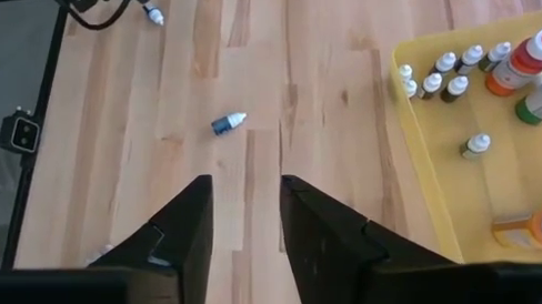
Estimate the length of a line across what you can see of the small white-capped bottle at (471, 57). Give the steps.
True size ≈ 3.9 cm
Endpoints: (457, 72), (481, 48)
Size in the image = √((481 − 457)² + (72 − 48)²) = 34 px
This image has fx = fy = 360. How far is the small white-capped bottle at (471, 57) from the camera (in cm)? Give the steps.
Distance = focal length × true size / size in the image = 360 × 3.9 / 34 = 41.3 cm
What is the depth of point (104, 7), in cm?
61.2
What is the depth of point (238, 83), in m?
0.512
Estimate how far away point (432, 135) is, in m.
0.434
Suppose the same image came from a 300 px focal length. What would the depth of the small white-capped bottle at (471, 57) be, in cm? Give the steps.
Distance = focal length × true size / size in the image = 300 × 3.9 / 34 = 34.4 cm
